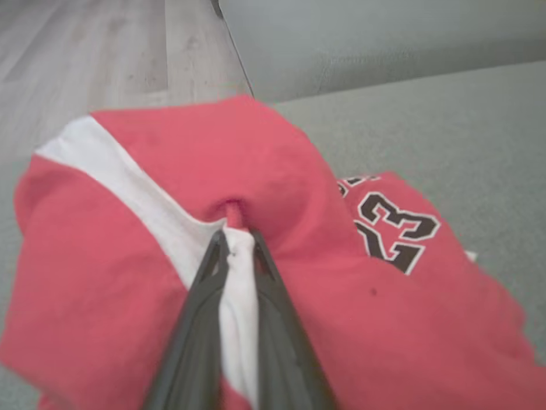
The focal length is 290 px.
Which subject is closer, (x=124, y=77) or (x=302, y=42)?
(x=302, y=42)

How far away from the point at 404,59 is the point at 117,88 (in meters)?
0.95

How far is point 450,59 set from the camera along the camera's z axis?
491 millimetres

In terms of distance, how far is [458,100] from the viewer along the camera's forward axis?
0.950ft

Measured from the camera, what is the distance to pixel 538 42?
52.9 cm

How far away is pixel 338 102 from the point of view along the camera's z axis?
0.29m

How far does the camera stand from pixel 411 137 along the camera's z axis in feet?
0.82

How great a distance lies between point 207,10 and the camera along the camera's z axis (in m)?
1.43

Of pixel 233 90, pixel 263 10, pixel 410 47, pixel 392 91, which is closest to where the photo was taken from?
pixel 392 91

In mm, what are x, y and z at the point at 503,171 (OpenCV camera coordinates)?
(166, -24, 225)

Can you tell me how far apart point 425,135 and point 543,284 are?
13.3 cm

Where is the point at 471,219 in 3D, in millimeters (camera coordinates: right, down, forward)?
(126, 10, 195)

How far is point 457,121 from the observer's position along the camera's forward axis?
0.872ft

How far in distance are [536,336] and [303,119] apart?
0.706 feet

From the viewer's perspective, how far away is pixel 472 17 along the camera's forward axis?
0.50 metres

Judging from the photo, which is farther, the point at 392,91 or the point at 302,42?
the point at 302,42

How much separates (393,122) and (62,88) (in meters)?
1.22
